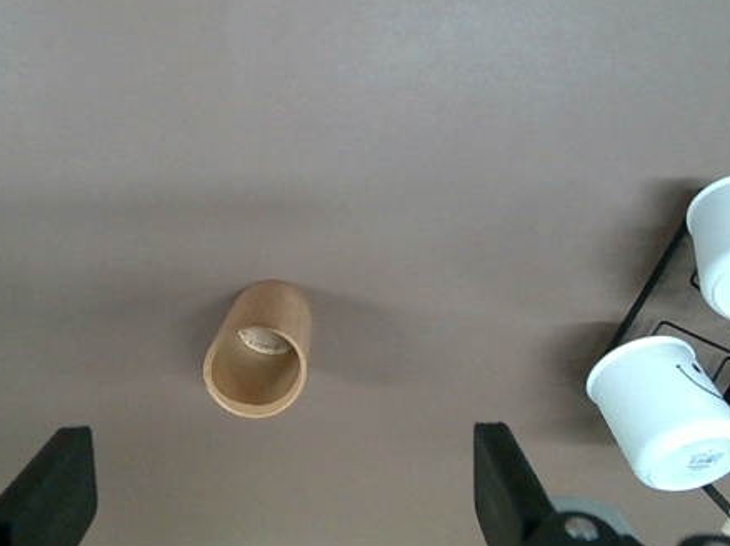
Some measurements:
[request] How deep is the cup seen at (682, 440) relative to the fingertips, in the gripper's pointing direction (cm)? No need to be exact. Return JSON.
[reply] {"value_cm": 28}
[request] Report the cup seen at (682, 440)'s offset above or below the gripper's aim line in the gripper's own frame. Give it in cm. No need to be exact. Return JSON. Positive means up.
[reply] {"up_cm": -15}
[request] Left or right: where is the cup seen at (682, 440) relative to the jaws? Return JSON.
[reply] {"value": "right"}
